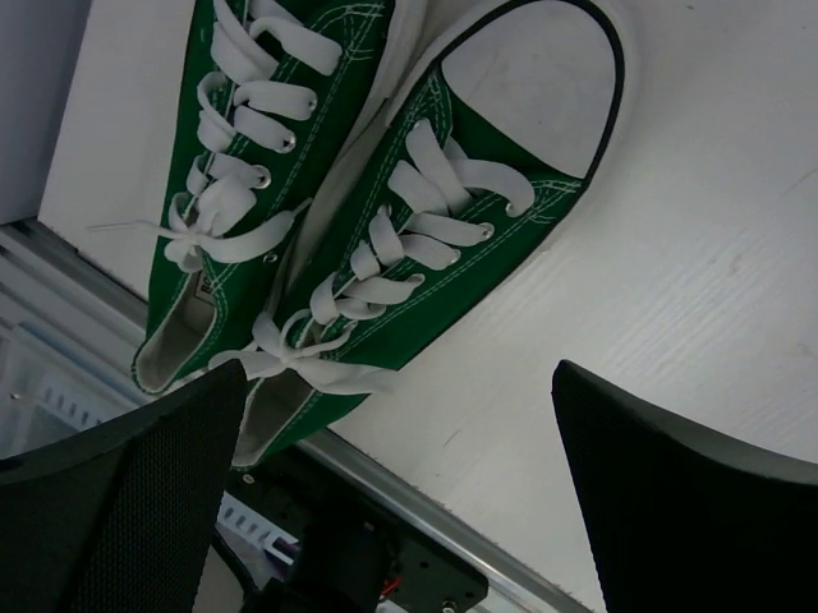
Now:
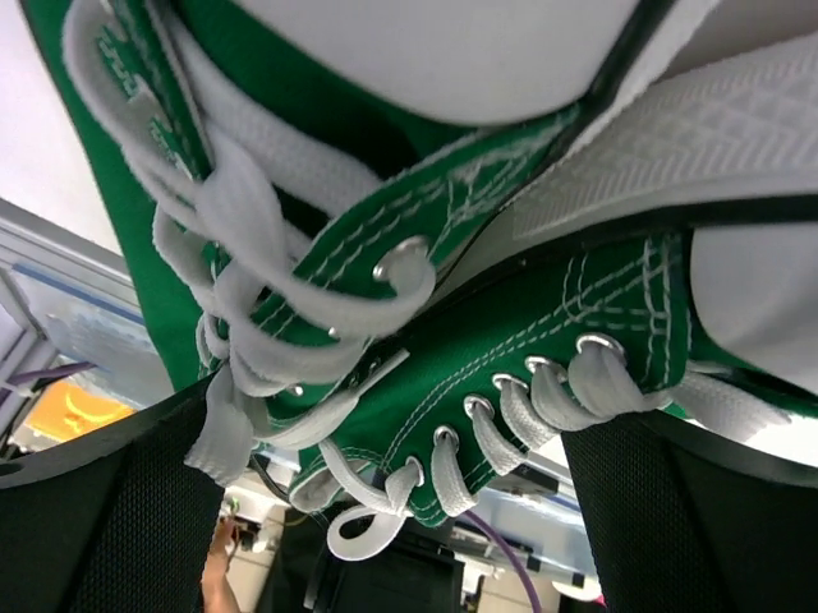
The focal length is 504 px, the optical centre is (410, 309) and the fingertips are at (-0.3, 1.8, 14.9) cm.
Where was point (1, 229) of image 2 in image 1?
[21, 265]
